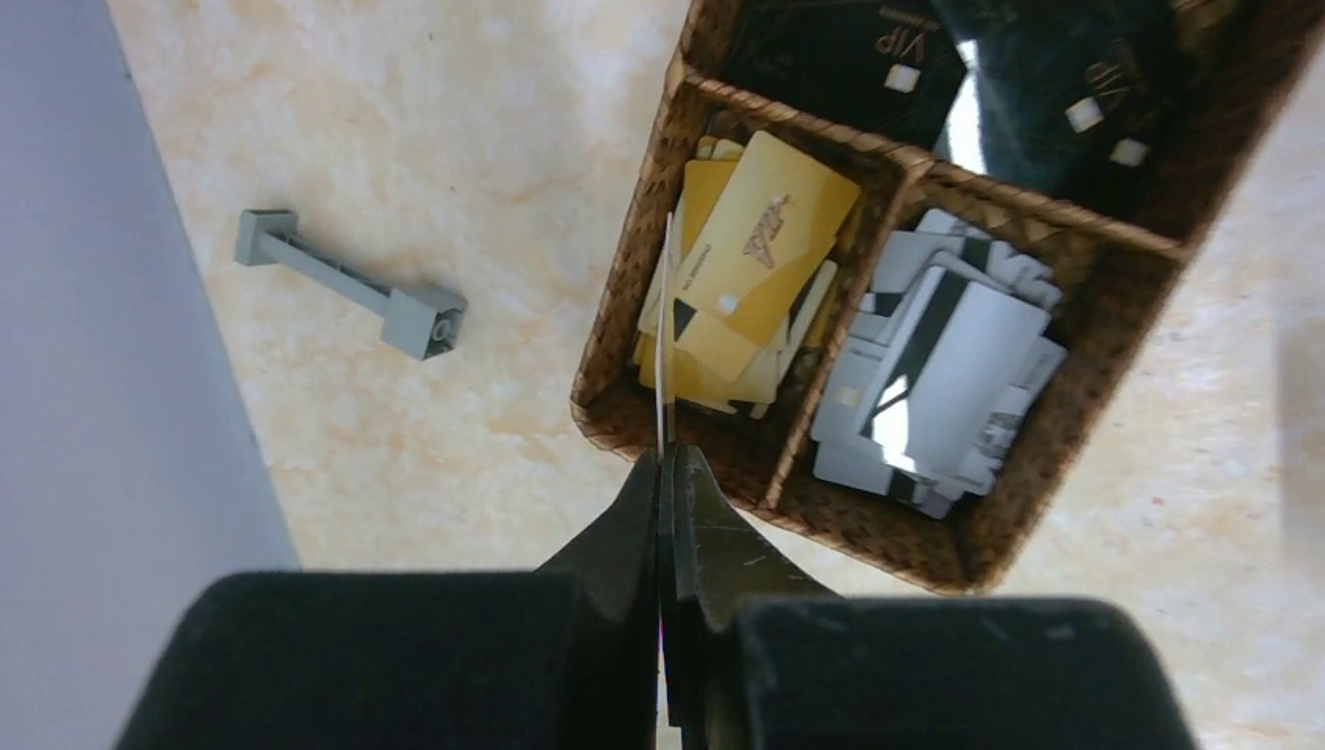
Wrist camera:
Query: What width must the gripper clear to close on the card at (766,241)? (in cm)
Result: The real width of the card at (766,241) is roughly 5.4 cm.
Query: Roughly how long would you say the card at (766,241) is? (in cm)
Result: Physically, the card at (766,241) is about 10.7 cm in length.
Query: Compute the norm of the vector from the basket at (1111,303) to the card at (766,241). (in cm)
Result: The direct distance between the basket at (1111,303) and the card at (766,241) works out to 14.2 cm.
